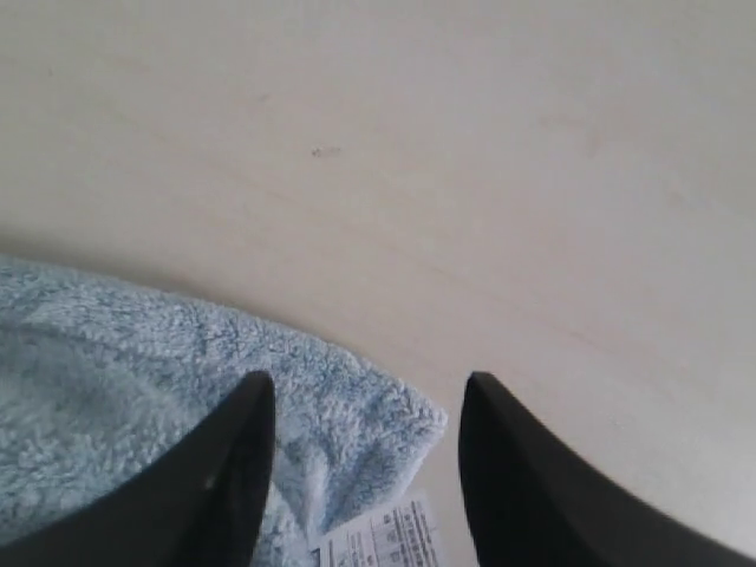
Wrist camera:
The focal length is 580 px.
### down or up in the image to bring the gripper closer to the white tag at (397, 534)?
Down

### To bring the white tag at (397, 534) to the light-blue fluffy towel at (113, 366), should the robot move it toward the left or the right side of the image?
Left

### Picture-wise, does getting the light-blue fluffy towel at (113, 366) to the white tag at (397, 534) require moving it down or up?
Down

